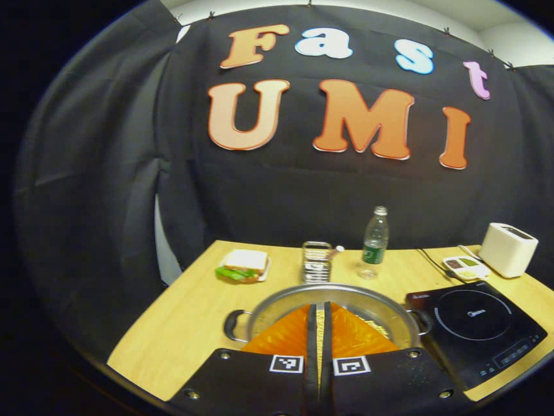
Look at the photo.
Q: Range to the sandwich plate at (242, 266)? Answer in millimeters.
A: About 516 mm.
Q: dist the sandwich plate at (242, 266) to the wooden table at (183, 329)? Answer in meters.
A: About 0.250 m.
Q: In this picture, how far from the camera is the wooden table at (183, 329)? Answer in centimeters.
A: About 31.9 cm.
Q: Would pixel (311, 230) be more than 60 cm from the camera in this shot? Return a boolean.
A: True
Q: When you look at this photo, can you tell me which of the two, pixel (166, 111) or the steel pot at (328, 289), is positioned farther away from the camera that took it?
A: Pixel (166, 111).
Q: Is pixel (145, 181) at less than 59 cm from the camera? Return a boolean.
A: False
